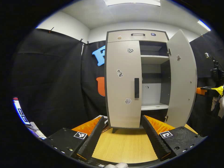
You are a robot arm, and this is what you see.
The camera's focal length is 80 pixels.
Input: hey which is further back, the spot at (124, 69) or the spot at (75, 62)
Output: The spot at (75, 62).
Input: Can you see whether the spot at (137, 136) or the spot at (161, 88) is farther from the camera?
Output: The spot at (161, 88).
Input: How far away does the spot at (152, 36) sit from the point where this was shot?
Output: 41.1 centimetres.
